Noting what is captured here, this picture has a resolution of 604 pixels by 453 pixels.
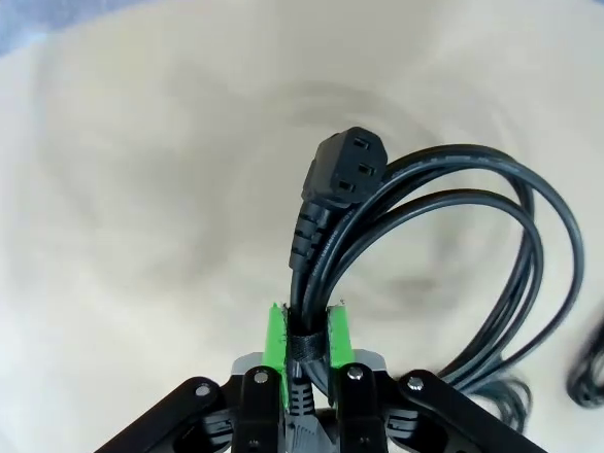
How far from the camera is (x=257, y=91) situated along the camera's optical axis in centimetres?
19.1

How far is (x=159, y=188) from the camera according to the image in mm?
203

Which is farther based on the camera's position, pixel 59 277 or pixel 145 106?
pixel 59 277

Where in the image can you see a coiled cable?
(465, 202)

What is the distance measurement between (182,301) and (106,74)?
14.5cm

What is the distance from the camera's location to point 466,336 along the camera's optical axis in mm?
245

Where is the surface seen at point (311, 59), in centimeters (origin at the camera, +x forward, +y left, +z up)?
(18.8, -0.5, 9.0)

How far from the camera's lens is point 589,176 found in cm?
21.7

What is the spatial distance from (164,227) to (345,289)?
0.381 ft

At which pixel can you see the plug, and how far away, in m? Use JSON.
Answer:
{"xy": [343, 167], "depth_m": 0.124}

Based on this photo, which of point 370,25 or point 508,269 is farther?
point 508,269

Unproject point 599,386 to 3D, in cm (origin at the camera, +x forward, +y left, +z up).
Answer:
(27.5, -31.3, -16.7)

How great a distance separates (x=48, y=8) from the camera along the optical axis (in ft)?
0.547

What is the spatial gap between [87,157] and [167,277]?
0.292 feet

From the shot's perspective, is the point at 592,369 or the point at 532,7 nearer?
the point at 532,7

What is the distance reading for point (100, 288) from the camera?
0.714ft

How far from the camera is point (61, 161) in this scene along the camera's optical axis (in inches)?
7.61

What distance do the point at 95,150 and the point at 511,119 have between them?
0.835 ft

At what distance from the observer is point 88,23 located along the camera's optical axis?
0.171m
